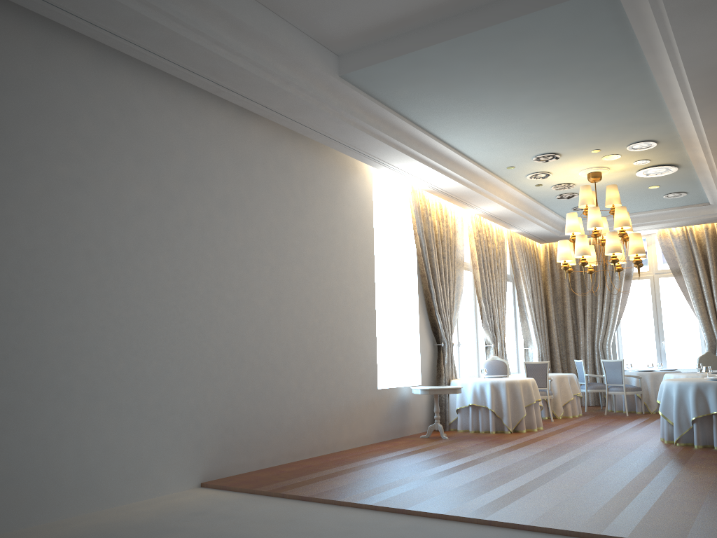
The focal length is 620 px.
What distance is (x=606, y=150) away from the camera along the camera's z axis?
31.5 ft

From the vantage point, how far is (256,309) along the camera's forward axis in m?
7.22

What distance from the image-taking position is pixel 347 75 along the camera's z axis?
22.6ft

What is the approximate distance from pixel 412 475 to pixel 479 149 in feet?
16.7

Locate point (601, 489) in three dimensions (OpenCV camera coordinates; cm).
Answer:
(219, 198, 558)

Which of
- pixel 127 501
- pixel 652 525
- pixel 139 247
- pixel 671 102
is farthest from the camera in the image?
pixel 671 102

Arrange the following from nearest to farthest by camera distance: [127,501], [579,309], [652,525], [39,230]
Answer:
[652,525]
[39,230]
[127,501]
[579,309]

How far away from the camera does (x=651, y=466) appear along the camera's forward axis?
668 centimetres

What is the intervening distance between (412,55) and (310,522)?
4.60m

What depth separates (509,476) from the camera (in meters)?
6.30

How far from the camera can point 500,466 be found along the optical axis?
6887 millimetres

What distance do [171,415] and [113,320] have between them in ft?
3.71

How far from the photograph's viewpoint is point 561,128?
340 inches

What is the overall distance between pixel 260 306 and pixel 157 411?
180 centimetres

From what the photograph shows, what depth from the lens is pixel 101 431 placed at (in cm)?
542

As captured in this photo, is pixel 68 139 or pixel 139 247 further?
pixel 139 247

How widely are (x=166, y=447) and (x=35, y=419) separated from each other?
136cm

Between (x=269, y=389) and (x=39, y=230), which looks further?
(x=269, y=389)

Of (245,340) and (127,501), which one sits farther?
(245,340)

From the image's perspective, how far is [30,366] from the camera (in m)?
4.96

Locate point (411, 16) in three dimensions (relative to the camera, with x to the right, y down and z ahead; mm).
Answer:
(525, -2506, 6165)

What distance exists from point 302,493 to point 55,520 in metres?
2.05

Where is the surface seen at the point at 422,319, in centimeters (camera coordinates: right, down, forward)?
(110, 87, 1063)
